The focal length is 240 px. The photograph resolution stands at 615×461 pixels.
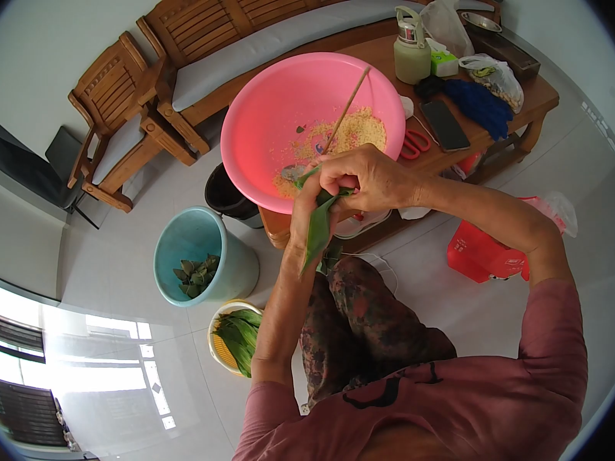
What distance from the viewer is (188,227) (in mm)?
853

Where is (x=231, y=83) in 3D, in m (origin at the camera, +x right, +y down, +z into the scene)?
(-0.371, -0.733, 0.969)

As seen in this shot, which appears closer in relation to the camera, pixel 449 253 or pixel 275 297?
pixel 275 297

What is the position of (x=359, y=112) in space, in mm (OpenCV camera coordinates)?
(118, -262, 474)

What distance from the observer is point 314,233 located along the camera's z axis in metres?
0.28

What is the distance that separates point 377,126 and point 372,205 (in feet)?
0.86

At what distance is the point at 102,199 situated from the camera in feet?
3.77

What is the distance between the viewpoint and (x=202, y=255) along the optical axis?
933mm

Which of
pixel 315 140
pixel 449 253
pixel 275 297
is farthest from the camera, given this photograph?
pixel 449 253

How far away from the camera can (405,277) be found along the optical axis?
2.601 ft

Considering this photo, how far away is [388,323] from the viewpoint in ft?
1.34

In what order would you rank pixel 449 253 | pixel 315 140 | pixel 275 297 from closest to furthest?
1. pixel 275 297
2. pixel 315 140
3. pixel 449 253

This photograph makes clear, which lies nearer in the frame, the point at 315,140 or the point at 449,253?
the point at 315,140

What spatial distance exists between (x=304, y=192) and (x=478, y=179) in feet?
2.81

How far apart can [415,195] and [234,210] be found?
67.1cm

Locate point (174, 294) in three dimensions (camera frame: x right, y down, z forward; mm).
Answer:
(-461, 229, 711)

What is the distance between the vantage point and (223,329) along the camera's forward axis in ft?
2.80

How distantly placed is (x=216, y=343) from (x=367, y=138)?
867 mm

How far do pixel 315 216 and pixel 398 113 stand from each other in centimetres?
25.5

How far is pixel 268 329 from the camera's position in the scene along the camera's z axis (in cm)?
31.3

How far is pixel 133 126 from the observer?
106.6cm

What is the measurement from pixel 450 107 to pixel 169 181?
1592 millimetres
